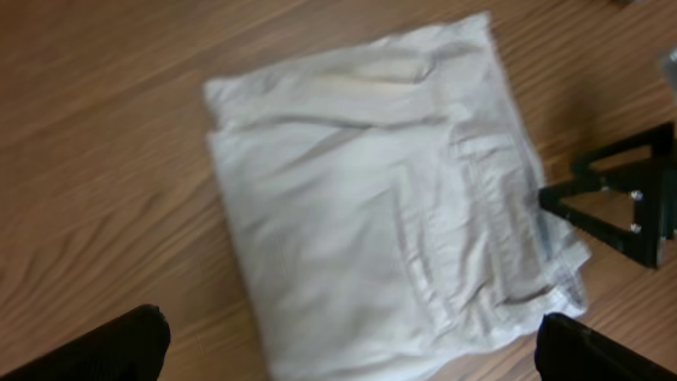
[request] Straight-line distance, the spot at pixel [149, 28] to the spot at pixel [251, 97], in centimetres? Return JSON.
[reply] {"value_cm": 11.1}
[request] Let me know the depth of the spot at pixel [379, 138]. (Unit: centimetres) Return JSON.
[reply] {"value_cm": 32.3}
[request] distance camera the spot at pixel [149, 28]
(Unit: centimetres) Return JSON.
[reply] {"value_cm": 34.3}
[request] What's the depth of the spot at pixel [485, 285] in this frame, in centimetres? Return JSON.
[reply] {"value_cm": 33.2}
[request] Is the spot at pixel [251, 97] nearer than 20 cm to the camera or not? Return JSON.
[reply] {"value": false}
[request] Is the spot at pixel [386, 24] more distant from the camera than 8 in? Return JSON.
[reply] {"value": true}
